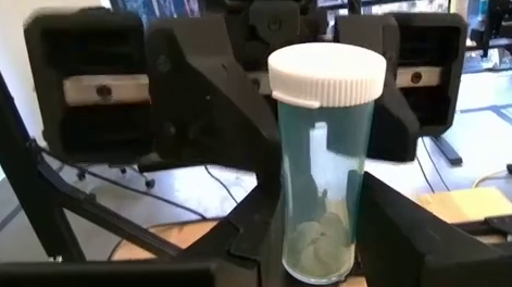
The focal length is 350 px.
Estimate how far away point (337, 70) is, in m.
0.079
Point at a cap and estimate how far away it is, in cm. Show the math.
Position in the image: (326, 73)
Edge pixels: (269, 75), (384, 75)
Size in the image = 384 - 269 = 115 px
True size ≈ 2.7 cm
Depth = focal length × true size / size in the image = 350 × 2.7 / 115 = 8.2 cm
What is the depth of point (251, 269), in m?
0.055
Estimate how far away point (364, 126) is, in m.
0.086
